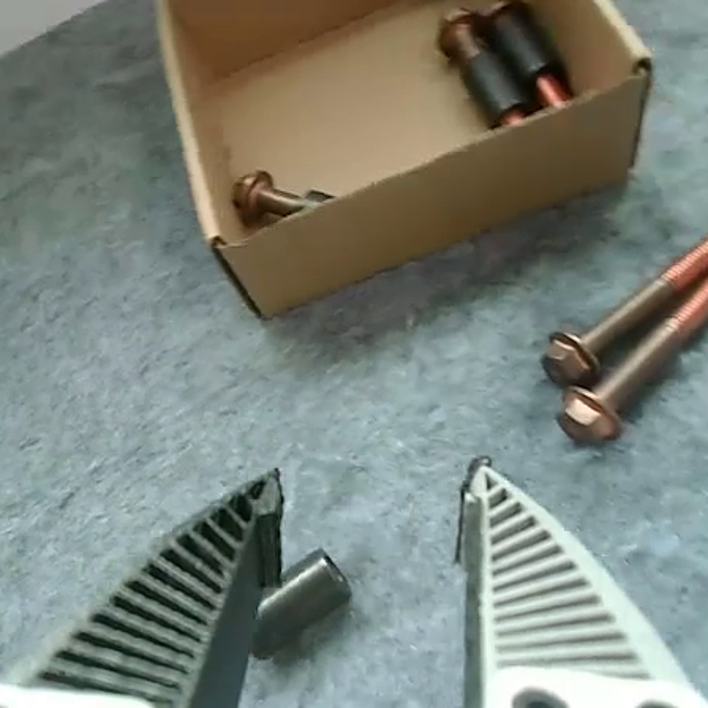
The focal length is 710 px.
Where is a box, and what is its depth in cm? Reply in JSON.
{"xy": [419, 222], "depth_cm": 25.6}
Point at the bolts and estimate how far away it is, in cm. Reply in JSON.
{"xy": [650, 356], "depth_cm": 22.1}
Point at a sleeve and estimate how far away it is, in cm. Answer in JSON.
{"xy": [305, 598], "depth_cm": 21.3}
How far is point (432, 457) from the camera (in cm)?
23.6
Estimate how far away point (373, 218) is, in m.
0.25
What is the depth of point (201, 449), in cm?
26.3
